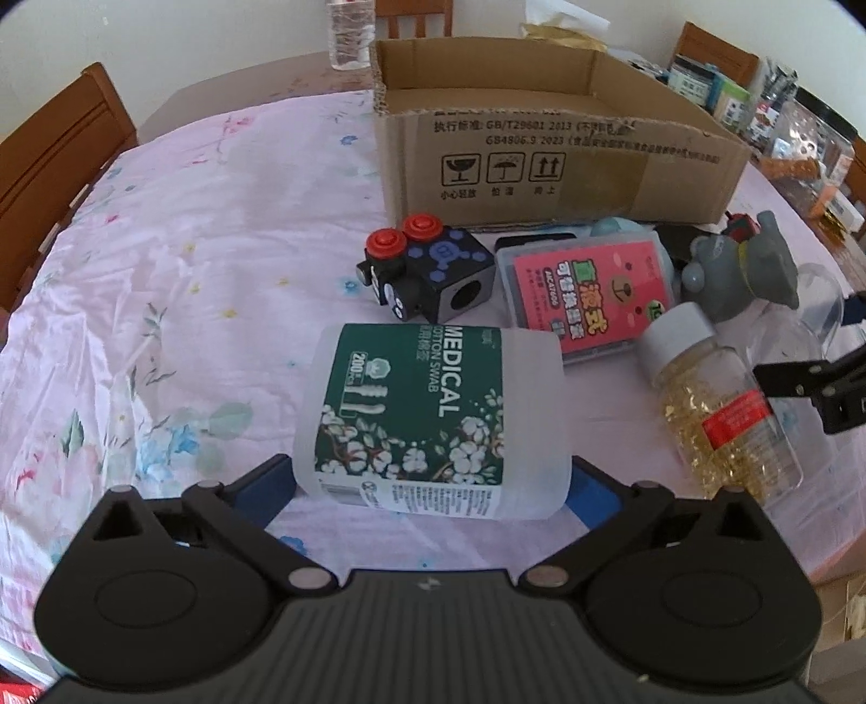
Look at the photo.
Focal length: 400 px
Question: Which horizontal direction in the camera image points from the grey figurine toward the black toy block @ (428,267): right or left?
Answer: left

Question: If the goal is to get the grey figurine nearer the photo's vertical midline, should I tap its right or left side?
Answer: right

